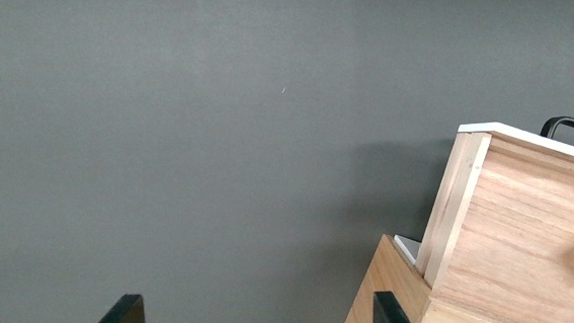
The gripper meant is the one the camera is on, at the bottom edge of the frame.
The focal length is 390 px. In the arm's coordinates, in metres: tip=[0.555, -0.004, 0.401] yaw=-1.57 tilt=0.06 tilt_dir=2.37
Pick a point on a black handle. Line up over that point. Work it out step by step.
Black handle: at (573, 123)
Spot straight below the gripper: (289, 176)
Error right in the picture ≈ 0.322 m
Error up in the picture ≈ 0.073 m
Picture right, in the arm's axes = (cos(yaw), sin(yaw)) = (cos(-1.57), sin(-1.57)) = (0.001, -1.000)
Picture up, in the arm's axes = (-sin(yaw), cos(yaw)) = (1.000, 0.001)
Move = error right × picture right + error up × picture up = 0.322 × (0.001, -1.000) + 0.073 × (1.000, 0.001) = (0.073, -0.322) m
Goal = tip + move = (0.555, -0.004) + (0.073, -0.322) = (0.628, -0.326) m
Distance to move = √(0.073² + (-0.322)²) = 0.330 m
Lined up already (within 0.02 m)? 0.330 ≥ 0.02, so no
